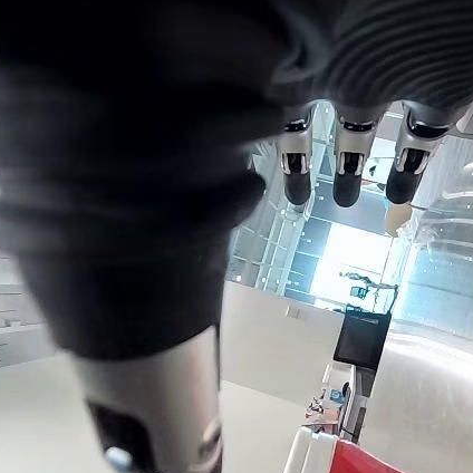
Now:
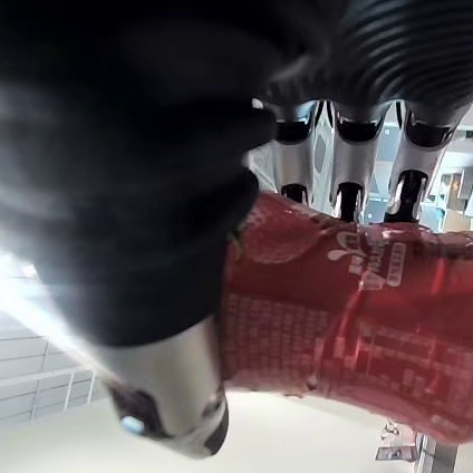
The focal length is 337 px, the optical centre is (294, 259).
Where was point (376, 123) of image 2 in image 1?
on the gripper
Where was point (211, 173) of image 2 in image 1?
on the gripper
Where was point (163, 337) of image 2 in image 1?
on the gripper
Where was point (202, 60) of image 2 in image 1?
on the gripper
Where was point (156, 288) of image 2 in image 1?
on the gripper
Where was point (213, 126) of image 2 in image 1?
on the gripper
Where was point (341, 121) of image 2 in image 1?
on the gripper
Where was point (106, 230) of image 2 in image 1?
on the gripper
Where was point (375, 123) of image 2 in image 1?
on the gripper
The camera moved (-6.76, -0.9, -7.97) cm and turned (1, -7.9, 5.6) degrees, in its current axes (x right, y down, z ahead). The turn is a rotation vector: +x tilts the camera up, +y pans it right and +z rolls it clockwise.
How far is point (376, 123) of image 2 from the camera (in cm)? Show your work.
Same point in image 1: it moves with the camera, so can't triangulate
Depth by eye ≈ 13.1 cm
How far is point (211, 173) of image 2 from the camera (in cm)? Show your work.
Same point in image 1: it moves with the camera, so can't triangulate
Depth by eye ≈ 5.4 cm
